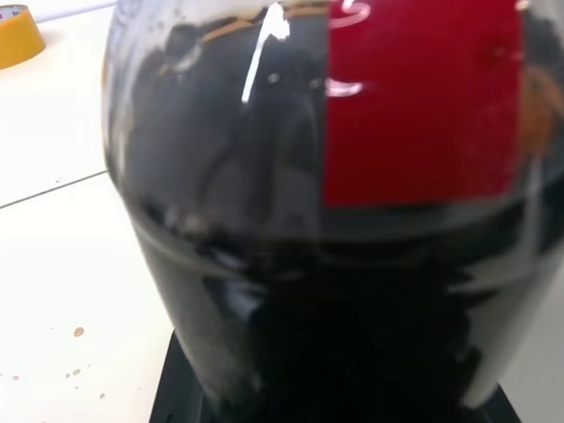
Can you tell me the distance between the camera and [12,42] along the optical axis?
0.404 meters

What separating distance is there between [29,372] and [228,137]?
12.5 centimetres

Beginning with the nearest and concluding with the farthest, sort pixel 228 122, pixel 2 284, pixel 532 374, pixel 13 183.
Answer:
pixel 228 122 → pixel 532 374 → pixel 2 284 → pixel 13 183

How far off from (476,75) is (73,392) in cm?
17.7

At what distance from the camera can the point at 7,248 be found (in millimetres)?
206

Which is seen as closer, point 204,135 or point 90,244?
point 204,135

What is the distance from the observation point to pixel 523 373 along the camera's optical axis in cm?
14.0

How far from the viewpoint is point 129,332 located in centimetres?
16.3

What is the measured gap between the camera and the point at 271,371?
0.282ft

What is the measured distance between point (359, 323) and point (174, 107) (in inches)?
3.39

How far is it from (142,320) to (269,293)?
3.77 inches

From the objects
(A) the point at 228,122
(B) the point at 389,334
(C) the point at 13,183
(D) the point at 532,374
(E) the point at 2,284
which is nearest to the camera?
(B) the point at 389,334

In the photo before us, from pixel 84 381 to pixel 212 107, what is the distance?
0.374ft

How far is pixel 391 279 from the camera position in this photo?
9.4 cm

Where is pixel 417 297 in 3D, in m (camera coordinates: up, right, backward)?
(-0.020, 0.031, -0.093)

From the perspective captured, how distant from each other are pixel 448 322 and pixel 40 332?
0.160 m

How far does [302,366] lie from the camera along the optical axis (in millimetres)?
85

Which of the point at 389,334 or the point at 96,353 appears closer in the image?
the point at 389,334

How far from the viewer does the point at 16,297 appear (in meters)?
0.181

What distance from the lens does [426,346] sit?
0.087m

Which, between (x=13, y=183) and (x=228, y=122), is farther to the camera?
(x=13, y=183)

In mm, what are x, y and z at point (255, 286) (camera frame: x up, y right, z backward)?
(-18, -6, -95)

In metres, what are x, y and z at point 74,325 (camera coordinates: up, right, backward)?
(-0.049, -0.088, -0.167)
